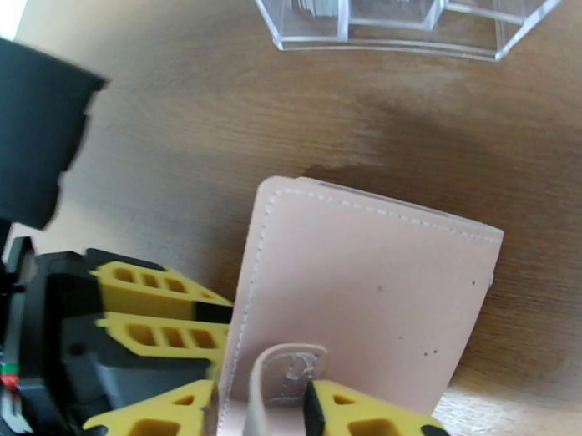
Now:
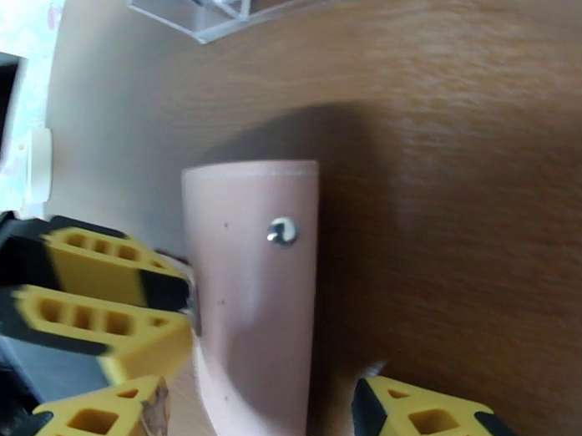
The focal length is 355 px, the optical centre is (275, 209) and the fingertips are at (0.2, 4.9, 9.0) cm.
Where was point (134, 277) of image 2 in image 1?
[191, 309]
